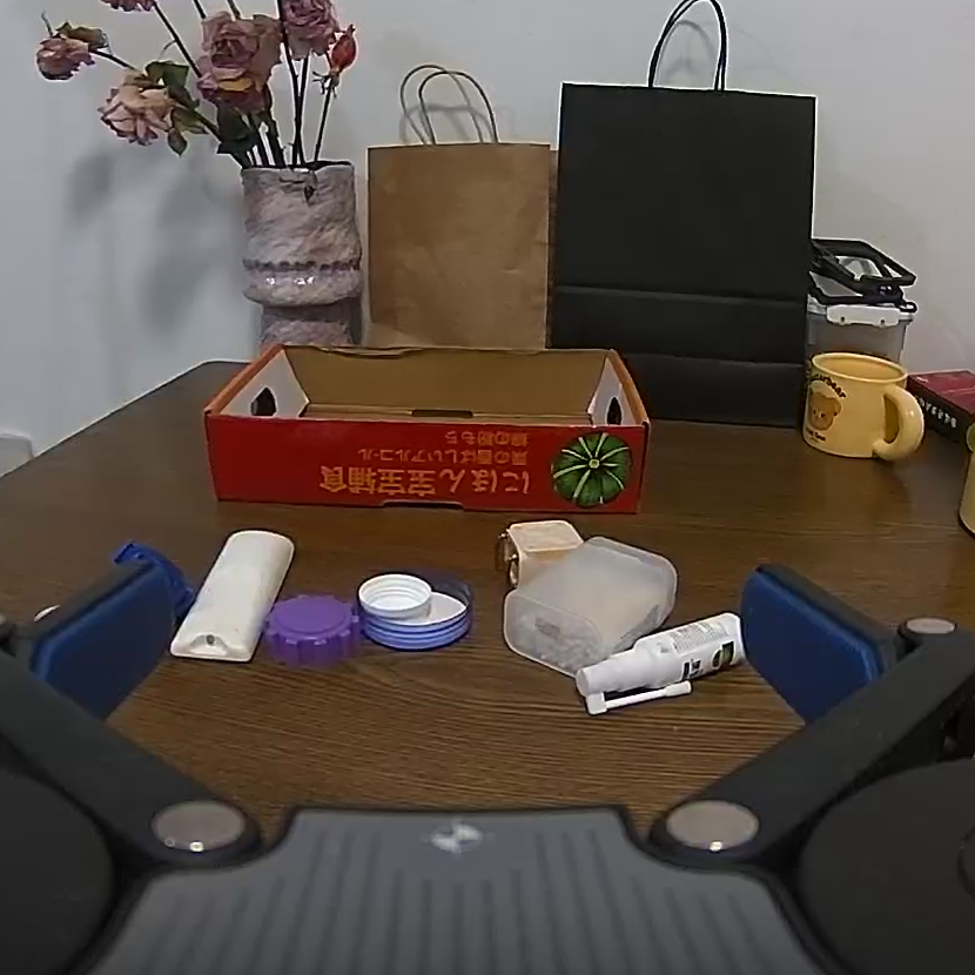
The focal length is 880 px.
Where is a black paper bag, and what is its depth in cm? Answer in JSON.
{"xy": [681, 190], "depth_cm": 81.2}
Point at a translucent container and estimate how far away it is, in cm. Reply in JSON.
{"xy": [610, 593], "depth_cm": 45.0}
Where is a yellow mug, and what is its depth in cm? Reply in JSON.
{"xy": [858, 392], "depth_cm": 73.0}
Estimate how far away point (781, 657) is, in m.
0.115
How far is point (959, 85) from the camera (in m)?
0.812
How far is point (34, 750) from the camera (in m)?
0.062
